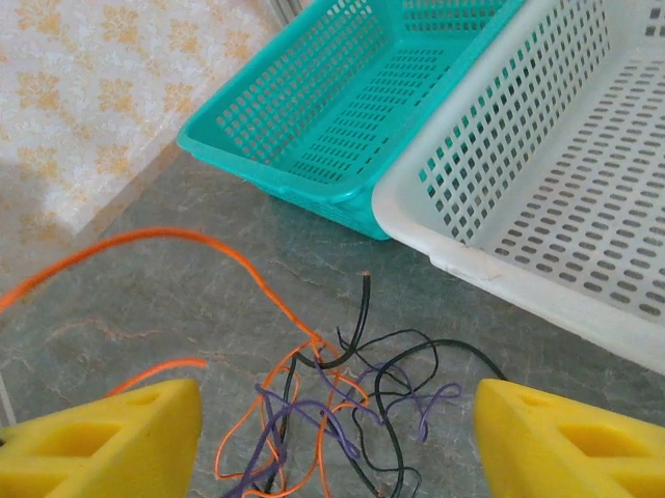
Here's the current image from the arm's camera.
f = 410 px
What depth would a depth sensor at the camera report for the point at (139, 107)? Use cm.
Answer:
62.1
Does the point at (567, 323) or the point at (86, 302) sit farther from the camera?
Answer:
point at (86, 302)
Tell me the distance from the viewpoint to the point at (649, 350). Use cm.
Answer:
14.7
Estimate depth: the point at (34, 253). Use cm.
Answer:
58.8
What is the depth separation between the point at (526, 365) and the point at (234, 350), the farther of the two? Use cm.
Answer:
9.9
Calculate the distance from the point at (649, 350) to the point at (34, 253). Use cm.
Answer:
71.0
